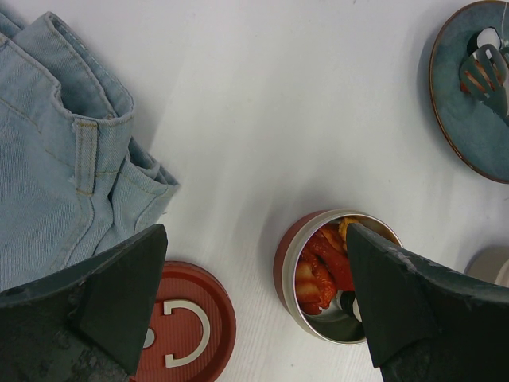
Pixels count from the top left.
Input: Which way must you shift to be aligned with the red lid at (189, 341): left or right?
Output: left
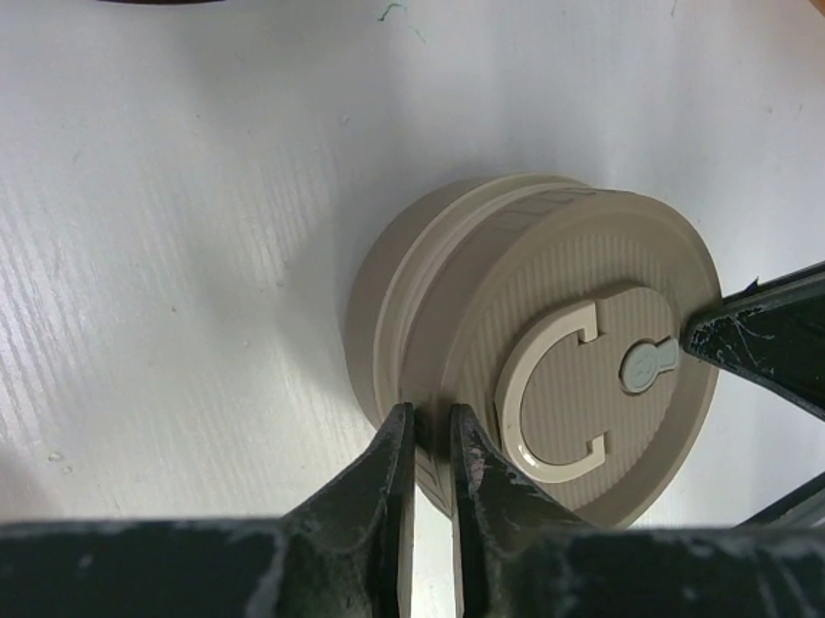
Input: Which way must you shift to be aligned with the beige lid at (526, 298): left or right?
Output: right
